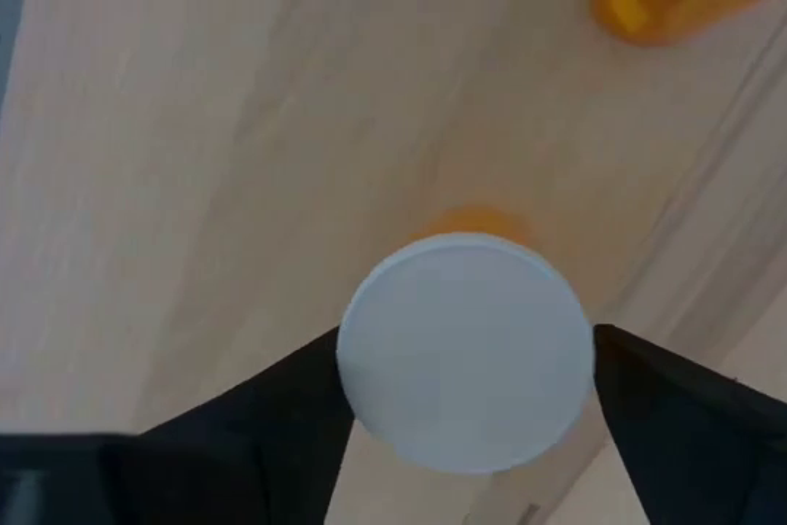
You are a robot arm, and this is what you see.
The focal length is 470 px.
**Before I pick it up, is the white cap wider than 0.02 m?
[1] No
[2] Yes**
[2]

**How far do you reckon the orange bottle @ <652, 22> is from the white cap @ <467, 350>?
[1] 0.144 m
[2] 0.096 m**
[2]

